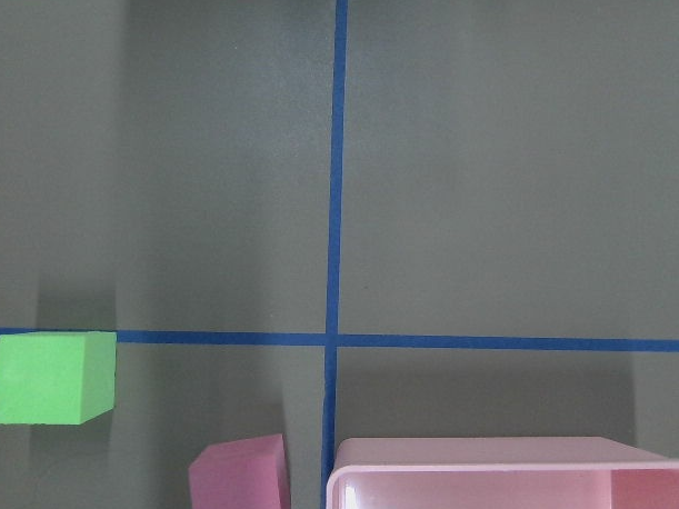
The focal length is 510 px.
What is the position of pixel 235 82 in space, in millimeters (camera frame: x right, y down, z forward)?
(-89, -147, 438)

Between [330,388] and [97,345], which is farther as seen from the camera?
[330,388]

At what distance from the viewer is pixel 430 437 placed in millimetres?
418

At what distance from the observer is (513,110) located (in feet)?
1.45

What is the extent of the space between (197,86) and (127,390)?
0.26 m

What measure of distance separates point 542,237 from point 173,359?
0.32 m

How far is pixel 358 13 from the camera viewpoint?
446 millimetres

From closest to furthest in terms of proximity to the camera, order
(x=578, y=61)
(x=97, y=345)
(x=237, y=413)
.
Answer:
(x=97, y=345) < (x=237, y=413) < (x=578, y=61)

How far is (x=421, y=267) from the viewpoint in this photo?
43.0 cm

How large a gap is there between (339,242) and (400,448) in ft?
0.55

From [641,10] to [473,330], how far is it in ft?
1.07

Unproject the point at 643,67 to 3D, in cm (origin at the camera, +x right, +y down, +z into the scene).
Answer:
(27.0, -16.6, 45.0)

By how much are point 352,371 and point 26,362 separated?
0.782 feet

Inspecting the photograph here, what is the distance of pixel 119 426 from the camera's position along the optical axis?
412 mm

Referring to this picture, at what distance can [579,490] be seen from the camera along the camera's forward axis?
415 mm

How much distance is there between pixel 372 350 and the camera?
42.3 centimetres

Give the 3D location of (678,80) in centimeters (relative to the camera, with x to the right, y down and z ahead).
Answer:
(30.1, -15.5, 45.0)

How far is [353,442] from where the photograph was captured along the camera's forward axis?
15.65 inches

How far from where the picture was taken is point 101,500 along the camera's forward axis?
0.41 metres

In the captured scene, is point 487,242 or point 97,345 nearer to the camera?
point 97,345

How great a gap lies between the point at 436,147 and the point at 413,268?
10.6 cm

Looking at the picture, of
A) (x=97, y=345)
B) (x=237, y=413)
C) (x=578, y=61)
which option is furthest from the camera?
(x=578, y=61)
